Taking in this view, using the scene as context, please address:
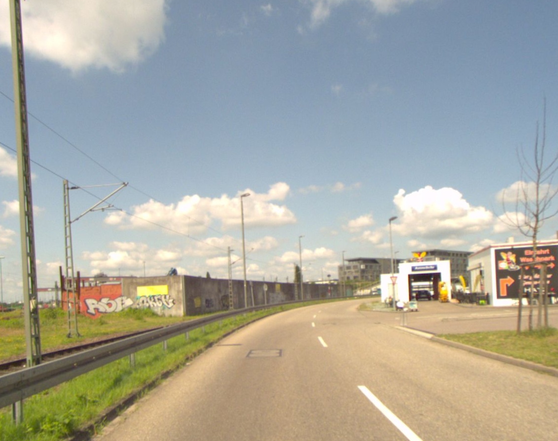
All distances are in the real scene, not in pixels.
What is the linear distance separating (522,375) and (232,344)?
9.00 m

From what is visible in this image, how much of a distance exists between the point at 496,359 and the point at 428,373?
219 centimetres

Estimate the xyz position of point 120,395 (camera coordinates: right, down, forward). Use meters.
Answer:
(-2.49, 2.71, 6.51)

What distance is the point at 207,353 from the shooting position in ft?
38.2

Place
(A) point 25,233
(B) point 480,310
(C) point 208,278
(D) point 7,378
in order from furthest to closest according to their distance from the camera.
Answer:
(C) point 208,278 > (B) point 480,310 > (D) point 7,378 > (A) point 25,233

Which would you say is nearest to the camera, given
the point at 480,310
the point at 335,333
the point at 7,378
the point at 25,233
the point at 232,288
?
the point at 25,233

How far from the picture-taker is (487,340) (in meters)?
13.5

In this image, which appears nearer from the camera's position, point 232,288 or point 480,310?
point 480,310

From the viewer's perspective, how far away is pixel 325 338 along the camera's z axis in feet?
56.0

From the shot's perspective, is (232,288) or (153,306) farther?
(232,288)

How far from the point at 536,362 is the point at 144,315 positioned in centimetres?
3150

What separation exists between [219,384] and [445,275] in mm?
48301

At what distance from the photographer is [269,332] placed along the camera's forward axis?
20.9m

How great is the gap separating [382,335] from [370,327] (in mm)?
4730

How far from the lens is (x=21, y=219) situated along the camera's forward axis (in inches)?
329

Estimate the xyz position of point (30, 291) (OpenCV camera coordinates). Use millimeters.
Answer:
(-4921, 1386, 8450)

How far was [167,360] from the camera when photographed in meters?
9.55

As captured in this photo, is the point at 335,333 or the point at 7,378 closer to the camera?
the point at 7,378

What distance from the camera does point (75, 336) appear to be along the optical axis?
2220 cm

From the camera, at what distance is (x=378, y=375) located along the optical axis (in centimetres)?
922

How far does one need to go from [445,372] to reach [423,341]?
6.26 m

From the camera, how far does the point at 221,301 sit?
176 ft

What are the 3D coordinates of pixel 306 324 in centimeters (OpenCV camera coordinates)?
(152, 604, 2559)
